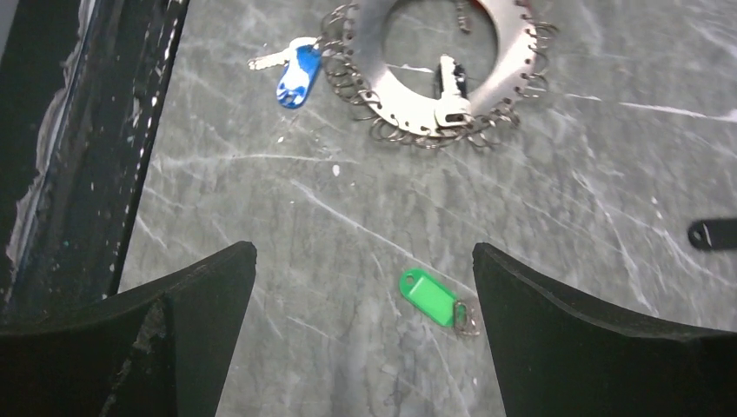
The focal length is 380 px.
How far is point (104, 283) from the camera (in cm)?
25.6
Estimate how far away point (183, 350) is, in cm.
9.7
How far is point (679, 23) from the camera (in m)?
0.283
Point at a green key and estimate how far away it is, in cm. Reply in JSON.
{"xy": [423, 291], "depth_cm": 25.5}
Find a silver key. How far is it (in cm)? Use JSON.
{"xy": [262, 62], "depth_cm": 27.8}
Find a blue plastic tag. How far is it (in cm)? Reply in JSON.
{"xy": [302, 65], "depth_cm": 27.4}
